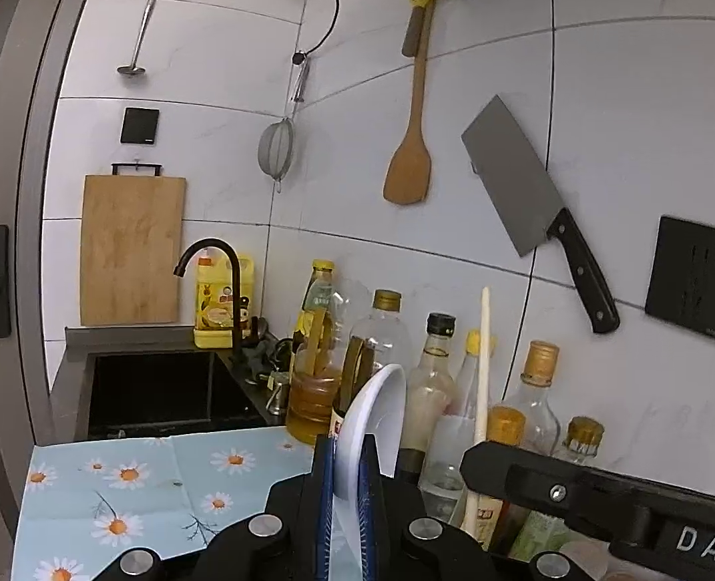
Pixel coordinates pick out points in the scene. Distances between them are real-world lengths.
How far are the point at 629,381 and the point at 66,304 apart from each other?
109.4 cm

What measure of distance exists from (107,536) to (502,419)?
419 millimetres

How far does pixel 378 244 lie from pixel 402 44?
353mm

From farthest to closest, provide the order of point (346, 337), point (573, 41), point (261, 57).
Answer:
point (261, 57), point (346, 337), point (573, 41)

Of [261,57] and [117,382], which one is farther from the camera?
[261,57]

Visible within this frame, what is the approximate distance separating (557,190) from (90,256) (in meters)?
0.944

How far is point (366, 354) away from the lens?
0.508 metres

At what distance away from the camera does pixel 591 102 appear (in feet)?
1.131

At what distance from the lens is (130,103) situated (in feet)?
2.684

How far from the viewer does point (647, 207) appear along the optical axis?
0.301m

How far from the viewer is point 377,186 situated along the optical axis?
66.1cm

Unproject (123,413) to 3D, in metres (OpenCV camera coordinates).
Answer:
(-0.568, 0.282, 0.849)

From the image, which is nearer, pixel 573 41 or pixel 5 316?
pixel 573 41

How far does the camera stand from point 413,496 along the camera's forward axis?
0.088 meters

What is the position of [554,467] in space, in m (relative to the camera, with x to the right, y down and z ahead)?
(0.067, 0.057, 0.119)

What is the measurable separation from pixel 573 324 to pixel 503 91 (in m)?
0.288

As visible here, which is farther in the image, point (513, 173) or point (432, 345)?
point (432, 345)

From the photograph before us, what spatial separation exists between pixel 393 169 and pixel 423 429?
1.233 feet

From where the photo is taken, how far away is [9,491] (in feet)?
2.552

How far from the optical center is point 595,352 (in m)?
0.345

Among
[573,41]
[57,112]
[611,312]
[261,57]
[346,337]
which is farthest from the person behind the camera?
[261,57]

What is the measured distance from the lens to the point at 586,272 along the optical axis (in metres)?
0.340

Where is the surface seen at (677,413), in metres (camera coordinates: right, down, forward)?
(0.278, 0.094, 0.265)
